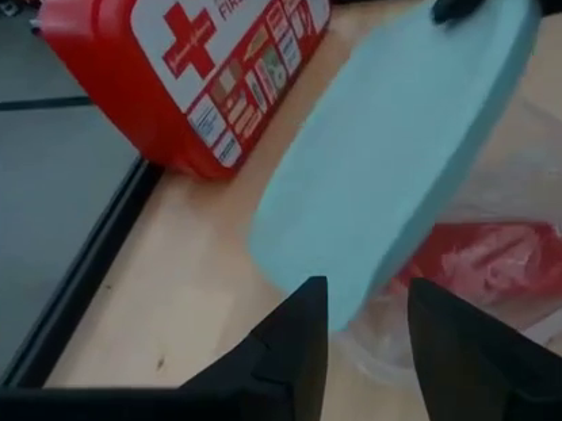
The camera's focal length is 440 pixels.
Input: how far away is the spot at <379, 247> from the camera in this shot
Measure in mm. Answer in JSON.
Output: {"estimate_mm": 142}
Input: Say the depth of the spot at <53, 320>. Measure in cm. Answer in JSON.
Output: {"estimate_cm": 34.1}
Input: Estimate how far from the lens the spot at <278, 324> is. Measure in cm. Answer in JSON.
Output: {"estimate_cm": 7.8}
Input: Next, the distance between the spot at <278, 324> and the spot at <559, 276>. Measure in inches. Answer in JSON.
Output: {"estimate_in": 8.1}
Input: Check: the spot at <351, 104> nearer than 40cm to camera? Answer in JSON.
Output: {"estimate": true}
